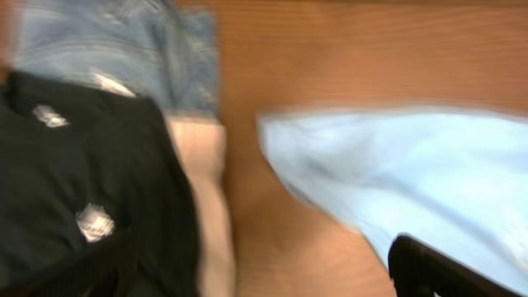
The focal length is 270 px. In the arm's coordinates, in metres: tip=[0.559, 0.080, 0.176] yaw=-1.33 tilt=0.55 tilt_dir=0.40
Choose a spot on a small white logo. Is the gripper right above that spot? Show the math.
Small white logo: pixel (48, 116)
Going straight down, the gripper lands at: (280, 198)
Error right in the picture ≈ -0.216 m
Error up in the picture ≈ 0.075 m
Picture right, in the arm's axes = (cos(yaw), sin(yaw)) = (cos(-1.33), sin(-1.33)) = (0.238, -0.971)
Picture up, in the arm's axes = (-sin(yaw), cos(yaw)) = (0.971, 0.238)
Move = error right · picture right + error up · picture up = -0.216 · (0.238, -0.971) + 0.075 · (0.971, 0.238) = (0.021, 0.228) m
Target = tip + move = (0.559, 0.080) + (0.021, 0.228) = (0.580, 0.308) m
Distance to move = √(0.021² + 0.228²) = 0.229 m
Lined up (within 0.02 m)? 0.229 ≥ 0.02, so no
